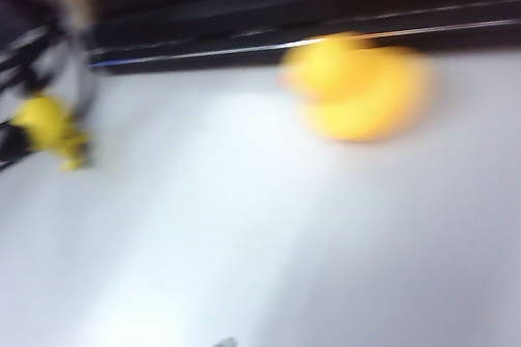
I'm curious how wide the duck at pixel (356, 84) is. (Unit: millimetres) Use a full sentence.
The physical width of the duck at pixel (356, 84) comes out to 69 millimeters.
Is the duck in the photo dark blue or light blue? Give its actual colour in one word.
Yellow
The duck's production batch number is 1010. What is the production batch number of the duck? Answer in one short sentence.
The duck's production batch number is 1010.
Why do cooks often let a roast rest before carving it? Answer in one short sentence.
Resting helps the meat keep its juices when it is cut.
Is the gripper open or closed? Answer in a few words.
Can't tell from this view
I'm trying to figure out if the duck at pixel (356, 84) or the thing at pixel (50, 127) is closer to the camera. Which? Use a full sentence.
Looking at the duck at pixel (356, 84) and the thing at pixel (50, 127), what sits nearer the lens is the duck.
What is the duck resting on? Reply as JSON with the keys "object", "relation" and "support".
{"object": "duck", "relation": "on", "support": "white surface"}
